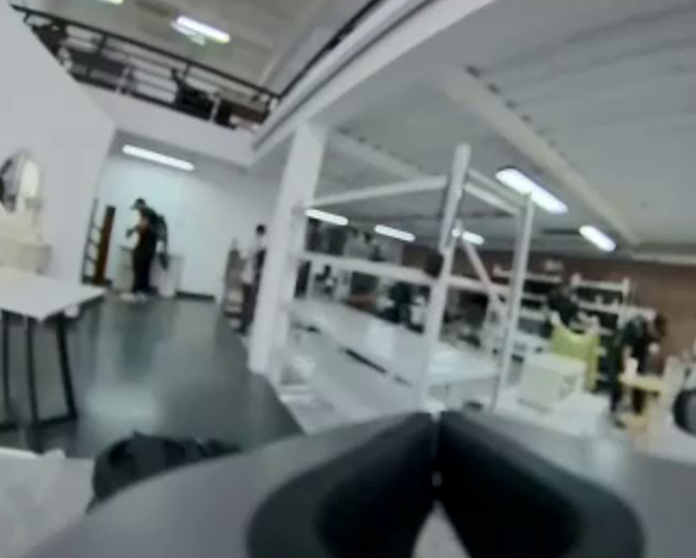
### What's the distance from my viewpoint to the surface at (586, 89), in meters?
1.58 meters.

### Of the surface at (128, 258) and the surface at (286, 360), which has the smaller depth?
The surface at (286, 360).

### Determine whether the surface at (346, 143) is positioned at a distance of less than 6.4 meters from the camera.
Yes.

